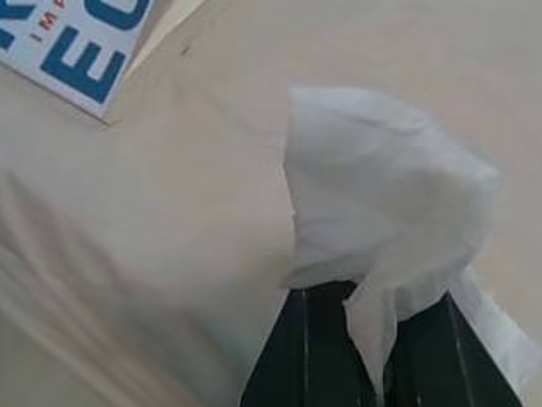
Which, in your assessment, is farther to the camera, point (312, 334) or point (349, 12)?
point (349, 12)

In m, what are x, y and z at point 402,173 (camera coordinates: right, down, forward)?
(0.016, -0.004, 0.082)

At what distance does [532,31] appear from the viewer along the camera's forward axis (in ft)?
0.956

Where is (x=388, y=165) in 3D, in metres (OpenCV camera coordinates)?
(0.014, -0.005, 0.082)

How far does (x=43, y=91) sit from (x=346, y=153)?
0.814 ft

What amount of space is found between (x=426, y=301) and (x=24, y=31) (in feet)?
0.908

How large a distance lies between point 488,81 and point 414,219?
21.7cm

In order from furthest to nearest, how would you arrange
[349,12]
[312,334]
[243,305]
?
[349,12]
[243,305]
[312,334]

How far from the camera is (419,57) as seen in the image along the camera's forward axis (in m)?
0.291

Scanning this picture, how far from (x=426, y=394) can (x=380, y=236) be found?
0.064 ft

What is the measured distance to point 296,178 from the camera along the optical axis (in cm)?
8.9

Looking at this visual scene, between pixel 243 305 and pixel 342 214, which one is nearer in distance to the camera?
pixel 342 214

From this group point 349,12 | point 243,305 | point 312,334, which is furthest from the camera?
point 349,12

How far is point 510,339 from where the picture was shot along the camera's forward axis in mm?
104

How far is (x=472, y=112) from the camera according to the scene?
27.3cm

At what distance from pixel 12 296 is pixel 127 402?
0.112 meters

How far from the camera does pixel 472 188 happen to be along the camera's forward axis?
3.11 inches

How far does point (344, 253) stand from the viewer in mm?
85

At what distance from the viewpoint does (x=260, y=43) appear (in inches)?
12.02

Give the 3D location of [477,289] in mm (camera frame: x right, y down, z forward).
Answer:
(25, 10, 85)

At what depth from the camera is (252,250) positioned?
0.826 ft

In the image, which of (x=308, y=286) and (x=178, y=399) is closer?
(x=308, y=286)

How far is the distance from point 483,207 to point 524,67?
0.736 feet
